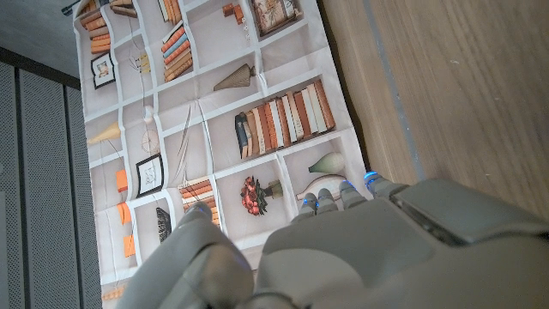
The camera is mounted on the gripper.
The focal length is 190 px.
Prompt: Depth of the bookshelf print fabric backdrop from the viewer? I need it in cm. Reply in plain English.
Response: I'd estimate 60.2 centimeters.

